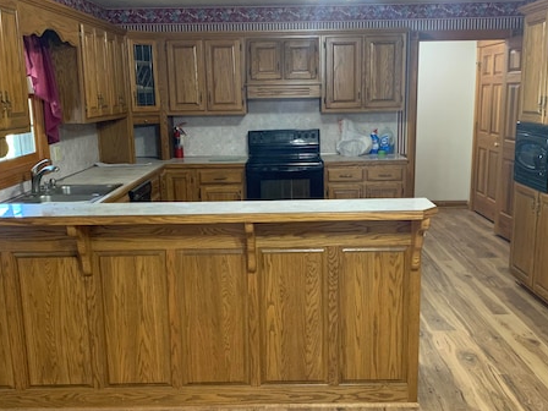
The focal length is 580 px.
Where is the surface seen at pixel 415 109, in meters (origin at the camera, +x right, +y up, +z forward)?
(1.45, 0.99, 5.92)

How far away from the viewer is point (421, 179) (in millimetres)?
7462

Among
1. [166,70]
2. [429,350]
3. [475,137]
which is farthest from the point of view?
[475,137]

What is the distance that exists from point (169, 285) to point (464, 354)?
1.83 meters

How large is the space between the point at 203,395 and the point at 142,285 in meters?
0.64

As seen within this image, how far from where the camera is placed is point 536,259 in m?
4.15

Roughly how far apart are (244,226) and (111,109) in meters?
2.63

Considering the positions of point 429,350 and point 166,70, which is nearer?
point 429,350

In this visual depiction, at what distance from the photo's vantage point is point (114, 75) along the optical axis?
4.97 metres

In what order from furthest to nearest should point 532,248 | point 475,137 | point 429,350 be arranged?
point 475,137, point 532,248, point 429,350

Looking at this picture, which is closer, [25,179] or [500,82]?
[25,179]

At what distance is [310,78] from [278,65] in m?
0.33

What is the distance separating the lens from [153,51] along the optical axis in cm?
553

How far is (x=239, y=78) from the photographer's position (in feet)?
18.4

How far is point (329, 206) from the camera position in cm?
268

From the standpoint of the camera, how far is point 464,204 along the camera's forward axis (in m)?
7.46

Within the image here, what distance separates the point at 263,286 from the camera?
277cm

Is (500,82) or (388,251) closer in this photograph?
(388,251)

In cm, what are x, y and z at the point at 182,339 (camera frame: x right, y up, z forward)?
(-45, -66, 282)

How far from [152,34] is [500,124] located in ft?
12.0

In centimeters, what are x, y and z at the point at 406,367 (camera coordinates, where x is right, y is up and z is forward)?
(66, -80, 282)

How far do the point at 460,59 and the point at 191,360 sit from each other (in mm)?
5725

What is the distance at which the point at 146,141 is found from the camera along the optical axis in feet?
19.9
